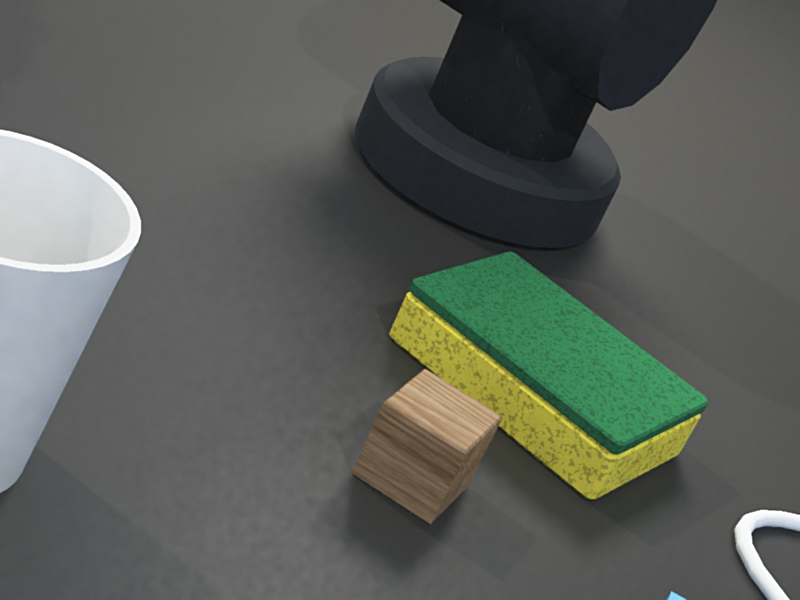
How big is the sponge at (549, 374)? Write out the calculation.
Actual span ≈ 12.2 cm
Endpoints: (420, 277), (664, 461)
Span in the image = sqrt((664 - 420)^2 + (461 - 277)^2) = 306 px
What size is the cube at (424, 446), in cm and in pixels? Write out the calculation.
Actual span ≈ 4.5 cm
Endpoints: (392, 498), (459, 390)
Span in the image = sqrt((459 - 392)^2 + (498 - 390)^2) = 127 px
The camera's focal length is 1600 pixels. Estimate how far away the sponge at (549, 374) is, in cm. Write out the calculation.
Distance from the camera = focal length * actual span / span in the image = 1600 * 12.2 / 306 = 63.8 cm
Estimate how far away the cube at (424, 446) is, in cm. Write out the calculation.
Distance from the camera = focal length * actual span / span in the image = 1600 * 4.5 / 127 = 56.7 cm
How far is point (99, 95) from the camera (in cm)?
73.7
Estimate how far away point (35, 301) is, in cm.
43.5
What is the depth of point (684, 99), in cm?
103.7
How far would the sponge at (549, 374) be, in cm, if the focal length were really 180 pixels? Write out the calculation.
Distance from the camera = focal length * actual span / span in the image = 180 * 12.2 / 306 = 7.2 cm
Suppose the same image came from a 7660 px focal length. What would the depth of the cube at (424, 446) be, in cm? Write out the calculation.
Distance from the camera = focal length * actual span / span in the image = 7660 * 4.5 / 127 = 271.4 cm
